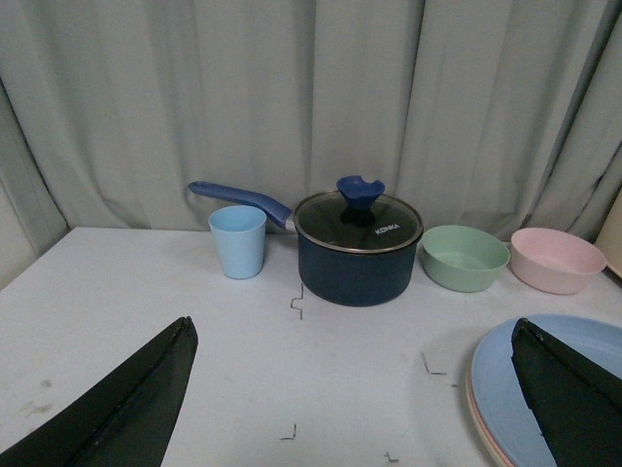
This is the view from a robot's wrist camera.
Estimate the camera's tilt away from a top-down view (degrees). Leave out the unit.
60
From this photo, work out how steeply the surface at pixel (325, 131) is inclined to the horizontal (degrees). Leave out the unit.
82
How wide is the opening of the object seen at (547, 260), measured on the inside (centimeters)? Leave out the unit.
11.4
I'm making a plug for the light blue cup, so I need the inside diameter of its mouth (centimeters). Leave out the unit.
6.8
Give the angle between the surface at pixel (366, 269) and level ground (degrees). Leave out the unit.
83
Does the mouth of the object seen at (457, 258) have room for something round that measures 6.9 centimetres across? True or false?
True
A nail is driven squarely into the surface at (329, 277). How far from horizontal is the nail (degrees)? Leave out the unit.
6
